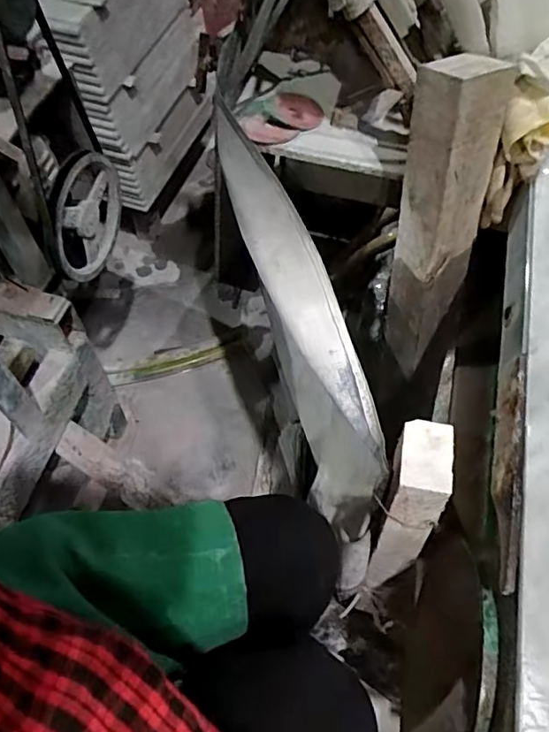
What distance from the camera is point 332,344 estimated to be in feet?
2.209

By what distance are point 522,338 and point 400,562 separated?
0.951 ft

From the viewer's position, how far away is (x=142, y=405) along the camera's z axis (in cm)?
129.1

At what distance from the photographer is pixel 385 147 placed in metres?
0.792

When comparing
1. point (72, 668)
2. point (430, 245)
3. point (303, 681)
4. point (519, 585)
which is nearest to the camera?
point (72, 668)

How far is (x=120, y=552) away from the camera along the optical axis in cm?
45.2

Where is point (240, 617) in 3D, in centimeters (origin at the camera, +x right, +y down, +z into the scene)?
(-2.8, 21.2, 45.9)

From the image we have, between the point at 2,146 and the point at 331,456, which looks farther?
the point at 331,456

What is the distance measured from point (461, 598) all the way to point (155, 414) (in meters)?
0.833

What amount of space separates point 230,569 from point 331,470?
351 millimetres

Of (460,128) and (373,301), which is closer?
(460,128)

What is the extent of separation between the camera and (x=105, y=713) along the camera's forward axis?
0.844 ft

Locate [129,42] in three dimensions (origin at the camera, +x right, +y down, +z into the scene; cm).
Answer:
(-28.5, -63.5, 106.6)

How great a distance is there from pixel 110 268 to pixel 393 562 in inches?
42.15

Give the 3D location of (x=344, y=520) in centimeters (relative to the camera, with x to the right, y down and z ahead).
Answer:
(9.4, 20.8, 73.4)

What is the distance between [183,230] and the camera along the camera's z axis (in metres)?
1.489

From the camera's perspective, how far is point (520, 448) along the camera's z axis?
0.511m

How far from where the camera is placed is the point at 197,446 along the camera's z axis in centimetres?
128.2

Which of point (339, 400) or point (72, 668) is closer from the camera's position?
point (72, 668)

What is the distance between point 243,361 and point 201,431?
0.198 meters

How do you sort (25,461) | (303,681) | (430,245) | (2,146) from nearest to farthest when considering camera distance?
1. (303,681)
2. (2,146)
3. (430,245)
4. (25,461)

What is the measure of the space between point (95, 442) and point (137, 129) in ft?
2.244

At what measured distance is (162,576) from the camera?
44.7 centimetres
